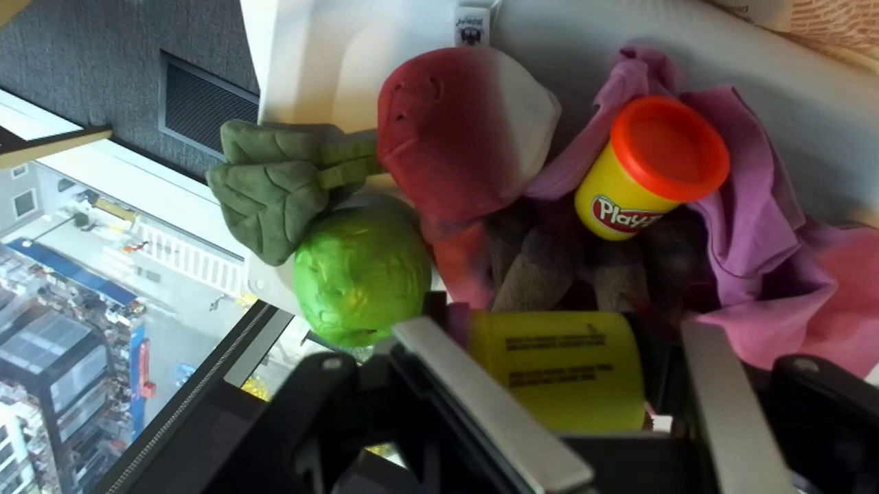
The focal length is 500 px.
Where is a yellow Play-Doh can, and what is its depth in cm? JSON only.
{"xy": [556, 370], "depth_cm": 13.1}
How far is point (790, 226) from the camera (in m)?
0.220
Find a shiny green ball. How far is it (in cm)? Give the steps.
Pixel: (364, 275)
Endpoints: (299, 305), (422, 238)
Apparent size = sqrt((422 - 299)**2 + (305 - 238)**2) = 140 px
True size ~ 7.6 cm
Depth = focal length * true size / apparent size = 500 * 7.6 / 140 = 27.1 cm
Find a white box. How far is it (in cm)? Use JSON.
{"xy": [591, 61], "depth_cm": 23.0}
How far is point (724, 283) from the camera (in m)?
0.236
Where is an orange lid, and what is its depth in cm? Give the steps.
Pixel: (669, 147)
Endpoints: (625, 106), (711, 191)
Apparent size = sqrt((711 - 625)**2 + (191 - 106)**2) = 121 px
True size ~ 5.0 cm
Depth = focal length * true size / apparent size = 500 * 5.0 / 121 = 20.7 cm
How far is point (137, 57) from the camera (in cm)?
135.4
